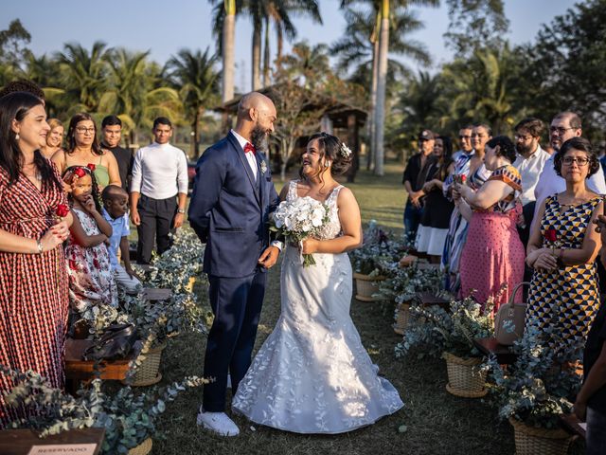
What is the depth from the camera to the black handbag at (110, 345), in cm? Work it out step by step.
Edges: (85, 350), (134, 349)
True size parallel to the image plane ~ 32.5 cm
Size in pixels = sqrt((134 - 85)**2 + (350 - 349)**2) = 49 px
Focal length ~ 540 px
Depth = focal length * true size / size in pixels = 540 * 32.5 / 49 = 358.2 cm
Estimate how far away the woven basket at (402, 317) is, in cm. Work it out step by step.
Edges: (404, 303), (399, 334)
True size parallel to the image plane ~ 38.0 cm
Size in pixels = sqrt((404 - 399)**2 + (334 - 303)**2) = 31 px
Depth = focal length * true size / size in pixels = 540 * 38.0 / 31 = 661.9 cm
